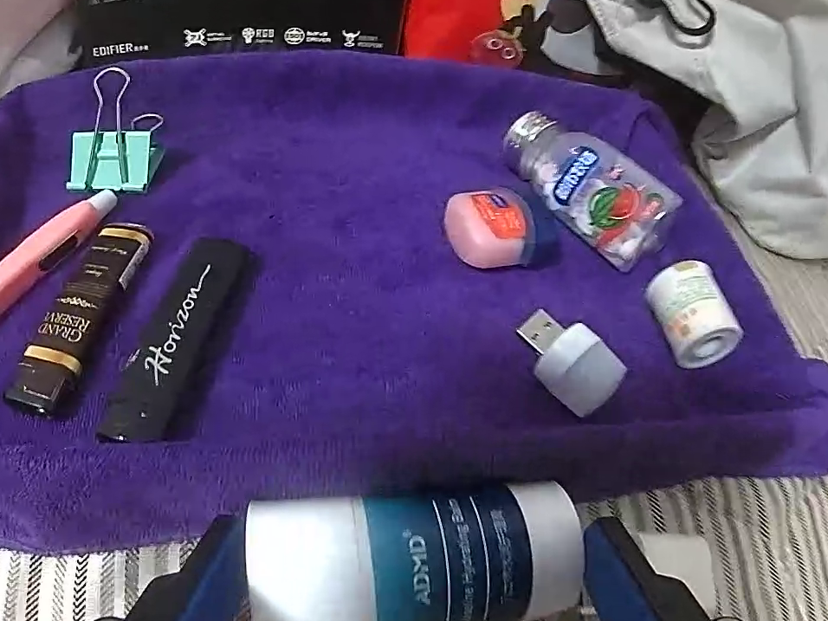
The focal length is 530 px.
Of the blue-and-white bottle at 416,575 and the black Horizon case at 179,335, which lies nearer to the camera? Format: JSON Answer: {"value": "blue-and-white bottle"}
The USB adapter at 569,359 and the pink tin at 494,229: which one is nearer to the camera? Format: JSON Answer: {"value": "USB adapter"}
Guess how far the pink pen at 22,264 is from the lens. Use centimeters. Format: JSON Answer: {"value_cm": 15.1}
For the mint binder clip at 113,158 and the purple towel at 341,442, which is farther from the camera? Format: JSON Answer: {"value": "mint binder clip"}
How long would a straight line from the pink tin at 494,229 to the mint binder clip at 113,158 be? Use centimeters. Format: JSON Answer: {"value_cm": 16.1}
